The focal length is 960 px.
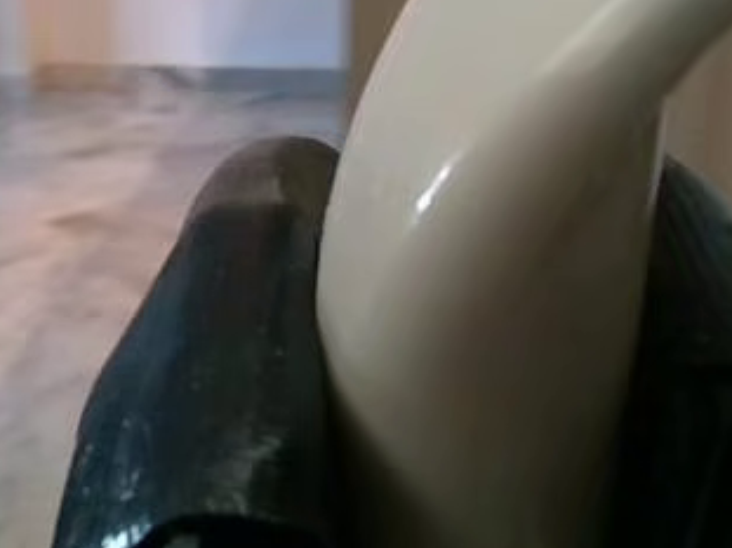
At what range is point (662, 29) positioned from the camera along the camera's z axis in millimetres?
75

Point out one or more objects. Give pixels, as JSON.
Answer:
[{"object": "curved cream dustpan handle", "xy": [563, 111]}]

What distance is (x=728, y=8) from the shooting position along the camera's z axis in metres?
0.07

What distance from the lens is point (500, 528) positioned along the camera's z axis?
0.07 m

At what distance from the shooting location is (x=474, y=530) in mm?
65

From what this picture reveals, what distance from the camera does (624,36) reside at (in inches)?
2.95

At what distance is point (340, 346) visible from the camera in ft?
0.21
